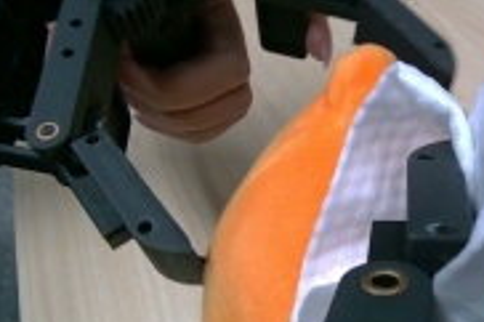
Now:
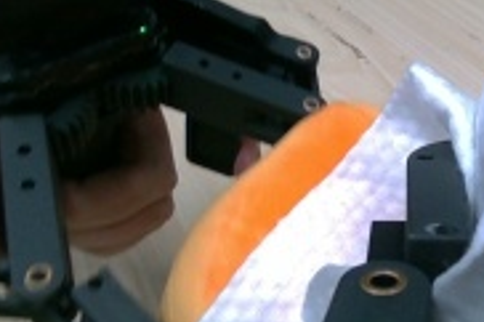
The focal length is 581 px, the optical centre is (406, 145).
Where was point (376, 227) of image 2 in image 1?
on the gripper
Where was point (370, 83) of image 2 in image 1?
hidden
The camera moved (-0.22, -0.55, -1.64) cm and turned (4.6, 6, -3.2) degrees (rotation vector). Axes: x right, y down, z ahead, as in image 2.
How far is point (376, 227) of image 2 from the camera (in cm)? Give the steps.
In image 1: it moves with the camera, so can't triangulate
Estimated depth ≈ 8.7 cm
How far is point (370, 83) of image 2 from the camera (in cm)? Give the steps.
In image 1: hidden, so can't triangulate
Estimated depth ≈ 38.5 cm
